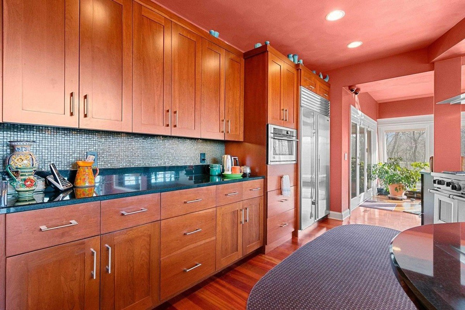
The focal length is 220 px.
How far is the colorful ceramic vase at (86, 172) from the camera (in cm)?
165.0
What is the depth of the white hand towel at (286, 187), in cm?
284.2
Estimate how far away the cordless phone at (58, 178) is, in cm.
148.2
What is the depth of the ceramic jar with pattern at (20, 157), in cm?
133.0
